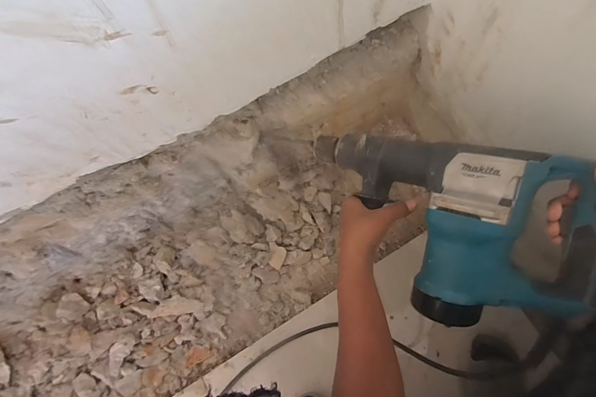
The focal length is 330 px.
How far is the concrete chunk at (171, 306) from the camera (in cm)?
65.6
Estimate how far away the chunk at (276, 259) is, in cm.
69.5
